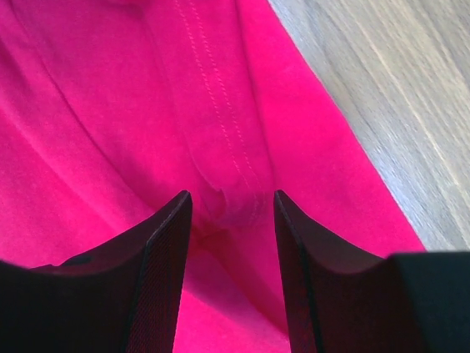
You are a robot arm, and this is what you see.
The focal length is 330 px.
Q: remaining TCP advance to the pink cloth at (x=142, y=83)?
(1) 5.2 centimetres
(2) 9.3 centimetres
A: 1
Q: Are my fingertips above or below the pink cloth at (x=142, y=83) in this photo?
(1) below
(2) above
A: 1
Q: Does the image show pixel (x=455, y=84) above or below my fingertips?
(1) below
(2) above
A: 2
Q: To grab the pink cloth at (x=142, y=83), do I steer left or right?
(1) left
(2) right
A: 1
